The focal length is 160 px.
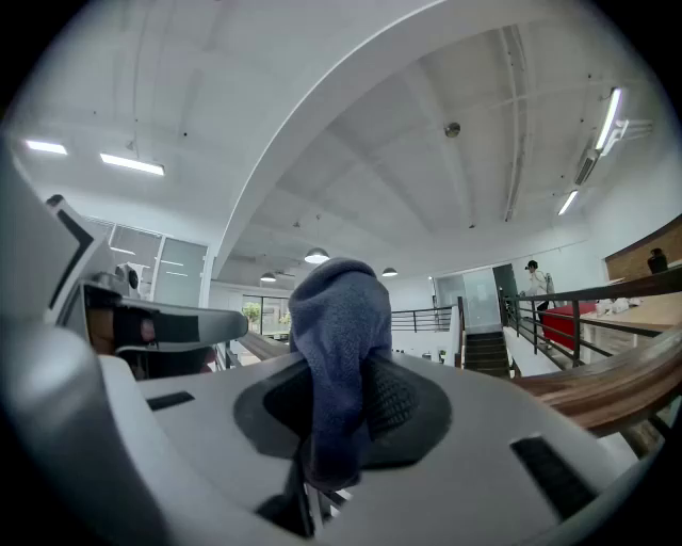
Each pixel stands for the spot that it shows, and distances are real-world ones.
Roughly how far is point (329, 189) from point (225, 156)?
217.8 cm

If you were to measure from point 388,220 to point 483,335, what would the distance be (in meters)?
4.821

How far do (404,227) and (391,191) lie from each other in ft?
6.168

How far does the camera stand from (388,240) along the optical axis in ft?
19.617

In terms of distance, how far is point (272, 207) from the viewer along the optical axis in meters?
3.799

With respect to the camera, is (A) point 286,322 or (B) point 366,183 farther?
(A) point 286,322

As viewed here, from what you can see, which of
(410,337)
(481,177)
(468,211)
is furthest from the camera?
(410,337)

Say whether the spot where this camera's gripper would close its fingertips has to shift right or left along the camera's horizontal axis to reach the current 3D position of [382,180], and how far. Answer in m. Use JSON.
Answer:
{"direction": "right", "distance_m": 0.883}

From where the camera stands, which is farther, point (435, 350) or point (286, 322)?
point (286, 322)

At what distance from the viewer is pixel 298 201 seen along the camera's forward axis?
3.683m

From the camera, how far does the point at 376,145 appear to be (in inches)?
93.63

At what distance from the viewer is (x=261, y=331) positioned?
6.654 metres

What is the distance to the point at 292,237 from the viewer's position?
508.3cm

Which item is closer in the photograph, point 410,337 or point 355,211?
point 355,211

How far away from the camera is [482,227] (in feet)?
15.035

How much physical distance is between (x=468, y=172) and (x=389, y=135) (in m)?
2.008

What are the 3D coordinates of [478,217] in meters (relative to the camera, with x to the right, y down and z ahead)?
(4.504, -1.706, 4.220)

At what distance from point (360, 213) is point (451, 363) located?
168.88 inches

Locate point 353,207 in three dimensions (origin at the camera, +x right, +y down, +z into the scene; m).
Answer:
(0.304, -1.610, 4.055)

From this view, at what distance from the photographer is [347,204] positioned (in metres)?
3.927

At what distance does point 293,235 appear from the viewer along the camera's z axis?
514.3cm

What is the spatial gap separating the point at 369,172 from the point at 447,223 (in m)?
3.493

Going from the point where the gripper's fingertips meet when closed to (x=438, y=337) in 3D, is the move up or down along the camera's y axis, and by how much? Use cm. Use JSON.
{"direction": "down", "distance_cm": 245.9}

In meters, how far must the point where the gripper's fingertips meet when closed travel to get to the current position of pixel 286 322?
8.391

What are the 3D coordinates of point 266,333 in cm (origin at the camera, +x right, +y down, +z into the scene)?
(-346.2, 298.2, 681.4)

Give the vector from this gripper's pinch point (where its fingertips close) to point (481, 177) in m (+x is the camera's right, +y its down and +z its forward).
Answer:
(3.183, -2.136, 2.589)

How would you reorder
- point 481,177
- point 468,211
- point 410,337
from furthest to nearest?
point 410,337 > point 468,211 > point 481,177
